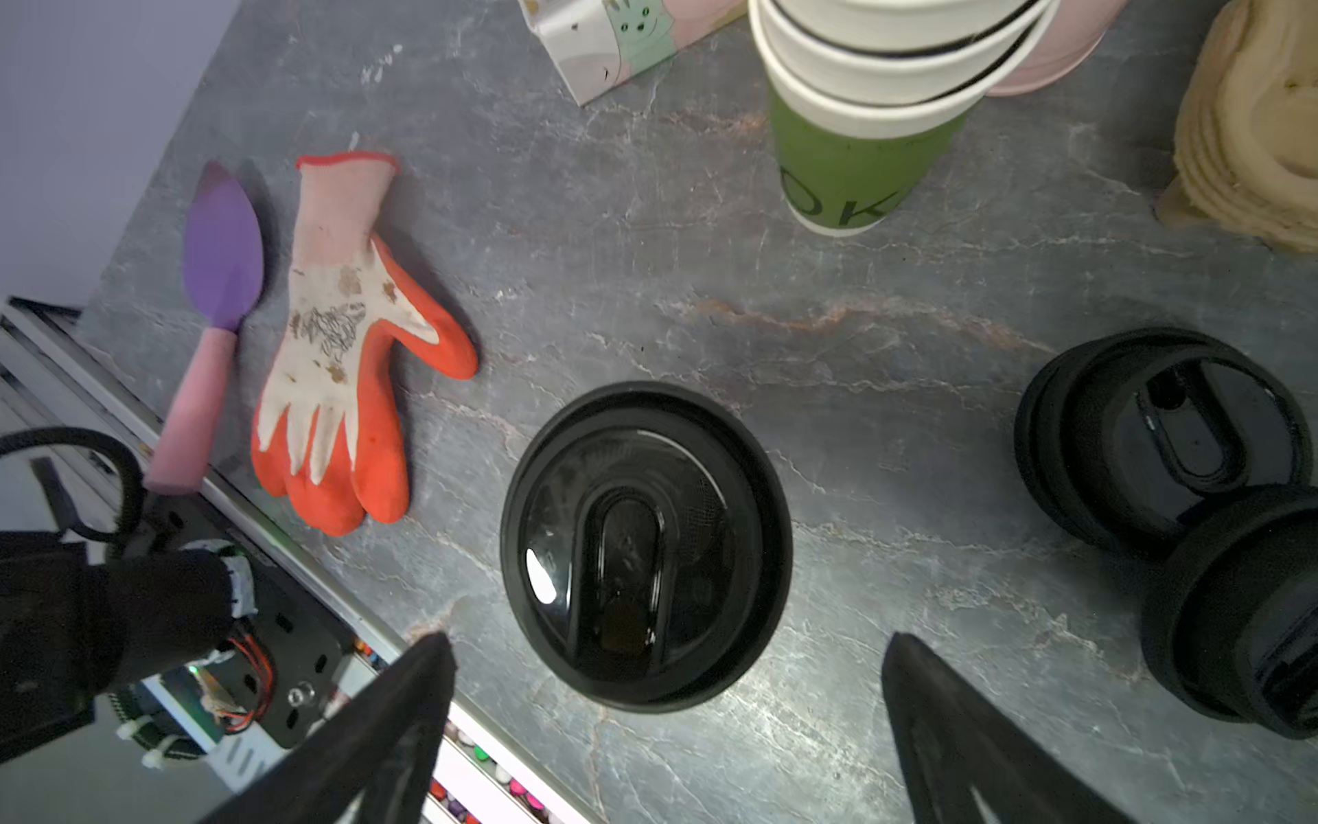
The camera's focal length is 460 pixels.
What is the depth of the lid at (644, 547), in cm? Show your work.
Physical size ≈ 7.8 cm
Edges: (502, 547), (790, 547)
Size in the image = 790 - 502 = 288 px
Depth = focal length * physical size / size in the image = 460 * 7.8 / 288 = 12.5 cm
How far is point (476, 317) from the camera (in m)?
0.282
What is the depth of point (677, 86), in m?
0.269
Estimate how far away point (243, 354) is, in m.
0.321
